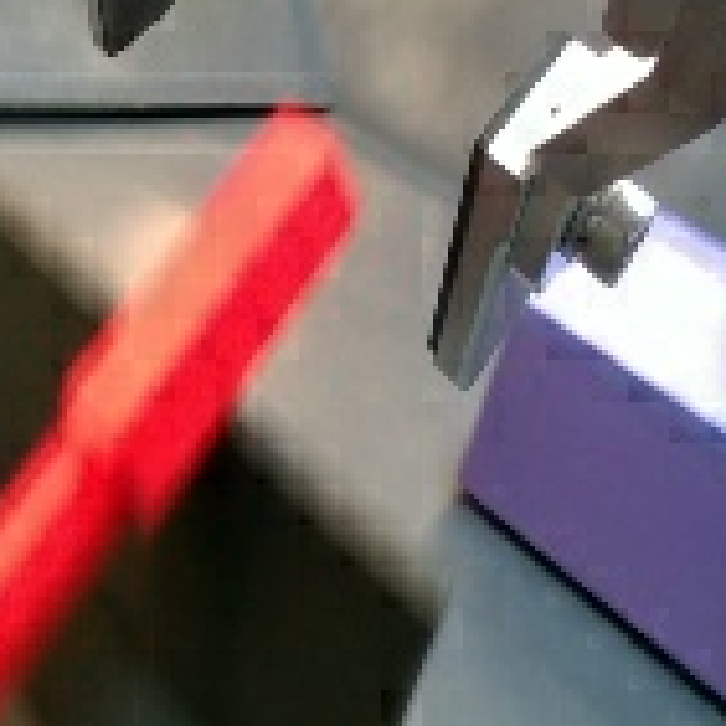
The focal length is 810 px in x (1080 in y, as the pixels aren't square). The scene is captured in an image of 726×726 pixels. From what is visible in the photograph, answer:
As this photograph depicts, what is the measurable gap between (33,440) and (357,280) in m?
0.216

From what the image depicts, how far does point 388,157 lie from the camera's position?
55.8cm

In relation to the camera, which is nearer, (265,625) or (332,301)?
(265,625)

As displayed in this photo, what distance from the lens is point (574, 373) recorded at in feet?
0.777

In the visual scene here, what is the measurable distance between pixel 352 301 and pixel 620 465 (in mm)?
141

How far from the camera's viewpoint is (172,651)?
0.153 m

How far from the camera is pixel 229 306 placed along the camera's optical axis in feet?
0.412

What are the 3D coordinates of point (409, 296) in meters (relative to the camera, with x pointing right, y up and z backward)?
(0.020, 0.023, -0.376)

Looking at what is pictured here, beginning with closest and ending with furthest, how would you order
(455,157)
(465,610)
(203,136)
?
1. (465,610)
2. (203,136)
3. (455,157)

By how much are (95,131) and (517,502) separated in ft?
0.804

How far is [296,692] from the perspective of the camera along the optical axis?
140 mm

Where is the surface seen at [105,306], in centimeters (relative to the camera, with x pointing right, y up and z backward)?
(-5.0, 0.8, -15.2)

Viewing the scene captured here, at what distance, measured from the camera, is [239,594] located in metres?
0.143

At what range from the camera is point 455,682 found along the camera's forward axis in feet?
0.649

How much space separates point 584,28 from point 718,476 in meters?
0.353

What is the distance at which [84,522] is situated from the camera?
11.6 centimetres

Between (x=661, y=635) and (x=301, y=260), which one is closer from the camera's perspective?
(x=301, y=260)

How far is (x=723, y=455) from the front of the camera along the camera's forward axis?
0.730ft

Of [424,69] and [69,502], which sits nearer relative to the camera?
[69,502]

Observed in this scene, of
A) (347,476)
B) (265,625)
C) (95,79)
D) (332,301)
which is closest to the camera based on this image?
(265,625)

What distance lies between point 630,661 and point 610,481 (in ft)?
0.121

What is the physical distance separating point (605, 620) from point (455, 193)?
1.103 feet

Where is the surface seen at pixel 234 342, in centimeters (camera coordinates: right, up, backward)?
(-2.1, 0.3, -12.7)
